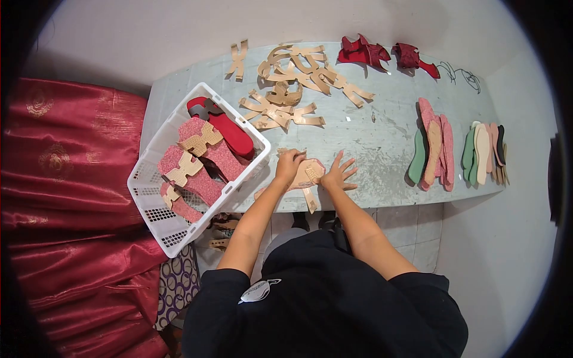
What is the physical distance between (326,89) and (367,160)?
0.29 meters

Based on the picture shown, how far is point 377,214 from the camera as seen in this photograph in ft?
4.03

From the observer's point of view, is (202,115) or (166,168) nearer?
(166,168)

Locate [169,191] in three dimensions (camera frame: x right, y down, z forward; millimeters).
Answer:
(-428, 44, 607)

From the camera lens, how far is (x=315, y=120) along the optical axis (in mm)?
580

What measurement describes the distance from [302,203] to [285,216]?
726mm

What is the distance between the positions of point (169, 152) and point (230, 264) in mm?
298

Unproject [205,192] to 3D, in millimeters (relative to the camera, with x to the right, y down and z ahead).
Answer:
(-222, 36, 503)

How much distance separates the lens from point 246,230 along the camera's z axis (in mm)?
362

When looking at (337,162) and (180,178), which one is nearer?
(180,178)

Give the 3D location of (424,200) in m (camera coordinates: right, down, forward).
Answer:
(0.523, 0.078, 0.523)

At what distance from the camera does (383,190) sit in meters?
0.56

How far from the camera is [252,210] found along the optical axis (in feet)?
1.33

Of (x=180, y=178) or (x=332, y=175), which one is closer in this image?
(x=180, y=178)

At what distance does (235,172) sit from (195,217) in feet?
0.84

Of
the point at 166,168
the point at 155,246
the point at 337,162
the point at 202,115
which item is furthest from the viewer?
the point at 155,246

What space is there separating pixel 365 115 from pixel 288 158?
1.086 feet

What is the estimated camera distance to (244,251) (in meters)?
0.32

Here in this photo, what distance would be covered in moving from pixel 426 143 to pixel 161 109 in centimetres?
115.1

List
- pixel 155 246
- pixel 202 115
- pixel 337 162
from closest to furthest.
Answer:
pixel 202 115, pixel 337 162, pixel 155 246

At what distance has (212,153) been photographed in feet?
1.57

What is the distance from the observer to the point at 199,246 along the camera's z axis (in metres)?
1.43

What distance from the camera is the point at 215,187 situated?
519 millimetres
